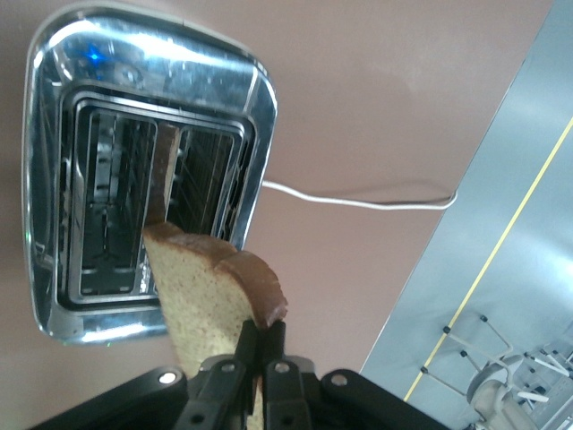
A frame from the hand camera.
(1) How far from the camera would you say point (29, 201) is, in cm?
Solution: Around 21.2 centimeters.
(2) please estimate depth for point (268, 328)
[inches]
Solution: Around 5.9 inches.
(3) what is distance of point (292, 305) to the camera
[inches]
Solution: Around 25.5 inches.
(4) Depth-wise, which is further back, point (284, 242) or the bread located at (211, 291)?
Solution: Point (284, 242).
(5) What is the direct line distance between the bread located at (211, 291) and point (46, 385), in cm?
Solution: Around 48.8 centimeters.
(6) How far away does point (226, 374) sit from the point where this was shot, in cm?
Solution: Around 11.4 centimeters.
